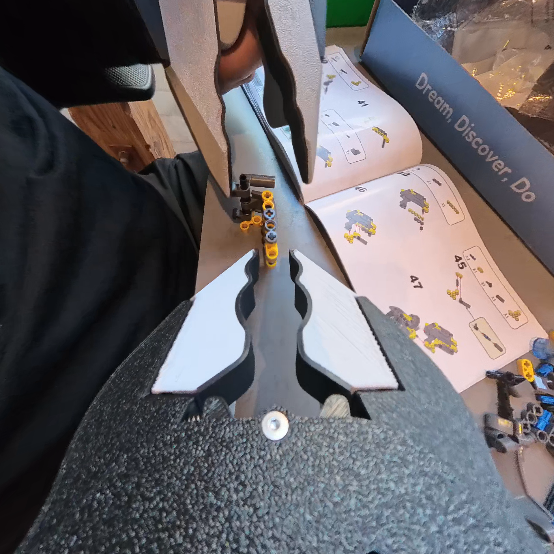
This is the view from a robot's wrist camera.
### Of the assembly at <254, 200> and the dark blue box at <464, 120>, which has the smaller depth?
the assembly

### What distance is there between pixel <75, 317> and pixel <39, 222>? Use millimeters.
roughly 56 millimeters

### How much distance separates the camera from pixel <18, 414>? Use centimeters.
roughly 11.4 centimeters

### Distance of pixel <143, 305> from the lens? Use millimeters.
roughly 167 millimeters

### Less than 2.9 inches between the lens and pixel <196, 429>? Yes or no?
yes

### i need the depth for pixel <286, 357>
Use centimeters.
roughly 16.7 centimeters

